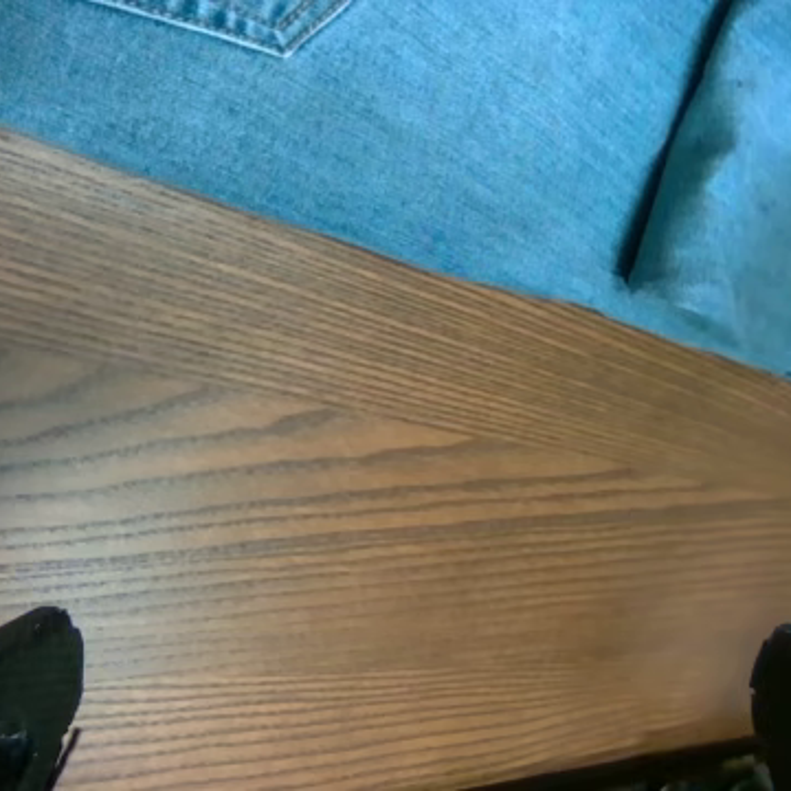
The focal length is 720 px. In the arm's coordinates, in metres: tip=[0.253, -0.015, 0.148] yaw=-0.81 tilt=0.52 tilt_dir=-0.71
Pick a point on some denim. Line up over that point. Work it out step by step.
Denim: pixel (666, 163)
Spot straight below the gripper: (162, 323)
Gap right in the image ≈ 0.206 m
Gap up in the image ≈ 0.042 m
Image right, in the arm's axes = (cos(yaw), sin(yaw)) = (cos(-0.81), sin(-0.81)) = (0.689, -0.724)
Image up, in the arm's axes = (-sin(yaw), cos(yaw)) = (0.724, 0.689)
Move = gap right × image right + gap up × image up = 0.206 × (0.689, -0.724) + 0.042 × (0.724, 0.689) = (0.172, -0.120) m
Goal = tip + move = (0.253, -0.015) + (0.172, -0.120) = (0.425, -0.135) m
Distance to move = √(0.172² + (-0.120)²) = 0.210 m
Lined up before the move (within 0.02 m)? 0.210 ≥ 0.02, so no
